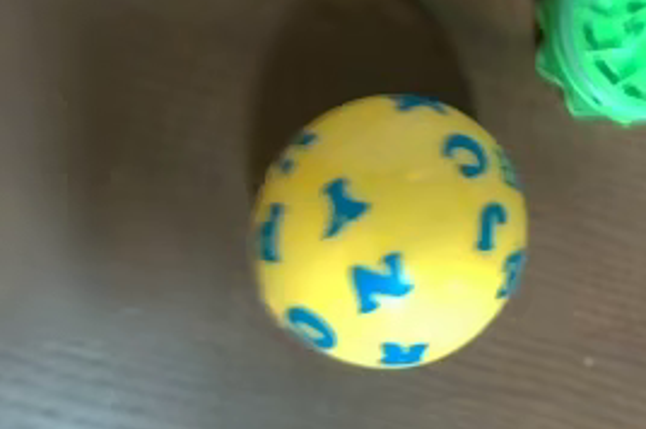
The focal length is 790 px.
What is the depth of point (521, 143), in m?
0.231
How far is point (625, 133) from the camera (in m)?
0.235
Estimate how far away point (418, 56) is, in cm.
22.5
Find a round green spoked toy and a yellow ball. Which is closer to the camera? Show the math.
Round green spoked toy: at (642, 10), depth ~ 20.7 cm
Yellow ball: at (391, 210), depth ~ 16.5 cm
Comparison: 16.5 < 20.7
Answer: yellow ball
